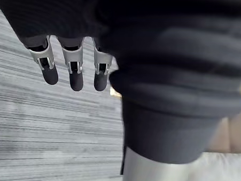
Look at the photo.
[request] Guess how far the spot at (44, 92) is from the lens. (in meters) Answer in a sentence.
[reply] The camera sees the spot at (44, 92) at a depth of 0.613 m.
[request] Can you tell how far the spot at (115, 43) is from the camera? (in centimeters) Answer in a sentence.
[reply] Along the camera's viewing axis, the spot at (115, 43) is 7.3 cm out.
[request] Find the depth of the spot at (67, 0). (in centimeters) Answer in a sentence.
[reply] Measured from the camera, the spot at (67, 0) is 7.4 cm away.
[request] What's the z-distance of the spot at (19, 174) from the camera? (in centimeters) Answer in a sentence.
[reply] The camera sees the spot at (19, 174) at a depth of 50.7 cm.
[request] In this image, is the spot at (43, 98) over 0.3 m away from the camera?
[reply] Yes
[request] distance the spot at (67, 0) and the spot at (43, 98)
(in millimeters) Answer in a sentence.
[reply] Going straight from the spot at (67, 0) to the spot at (43, 98) covers 603 mm.
